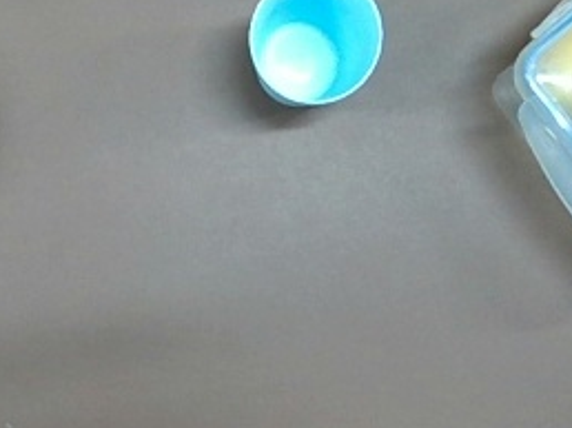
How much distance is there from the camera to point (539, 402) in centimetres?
60.9

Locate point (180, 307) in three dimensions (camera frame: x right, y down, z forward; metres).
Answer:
(-0.073, 0.064, 0.583)

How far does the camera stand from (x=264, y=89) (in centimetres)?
57.2

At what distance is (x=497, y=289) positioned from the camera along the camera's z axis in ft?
1.992

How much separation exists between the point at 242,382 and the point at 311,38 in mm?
234

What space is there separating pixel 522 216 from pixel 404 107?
10.9cm

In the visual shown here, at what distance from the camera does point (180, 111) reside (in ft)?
1.925

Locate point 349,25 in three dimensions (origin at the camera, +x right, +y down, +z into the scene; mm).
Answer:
(37, -114, 557)

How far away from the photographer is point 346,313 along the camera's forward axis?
0.595 m

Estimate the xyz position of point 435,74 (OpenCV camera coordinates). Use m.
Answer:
(0.097, -0.091, 0.605)

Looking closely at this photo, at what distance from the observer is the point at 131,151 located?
58.2cm

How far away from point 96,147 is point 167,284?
105mm

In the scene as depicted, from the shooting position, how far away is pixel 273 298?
590 millimetres

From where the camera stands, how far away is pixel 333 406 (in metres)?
0.593

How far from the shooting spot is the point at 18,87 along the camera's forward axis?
575mm

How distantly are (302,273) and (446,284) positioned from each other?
9.9cm

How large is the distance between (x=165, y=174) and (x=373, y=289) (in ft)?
0.532
